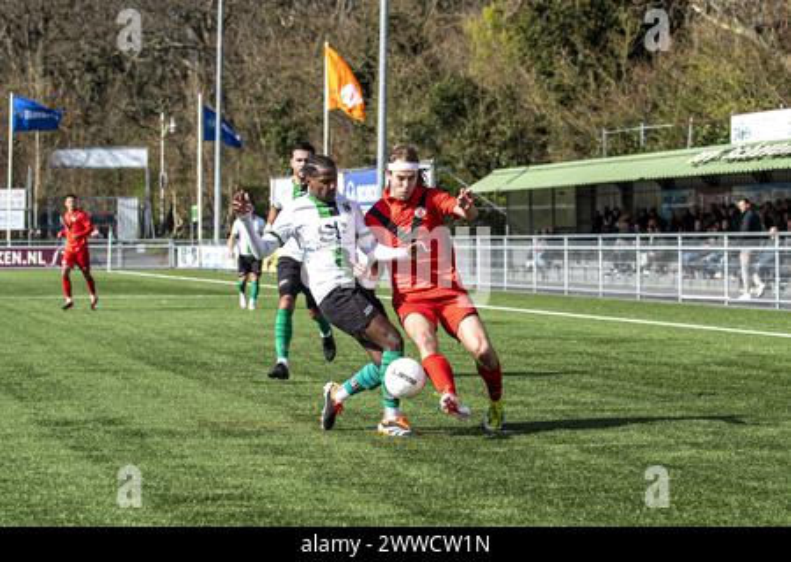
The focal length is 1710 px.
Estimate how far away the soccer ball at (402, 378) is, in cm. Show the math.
Endpoints: (383, 377), (426, 377)
Physical size ≈ 27.4 cm
Apparent size = 426 - 383 = 43 px
Distance from the camera = focal length * physical size / apparent size = 1710 * 27.4 / 43 = 1089.6 cm
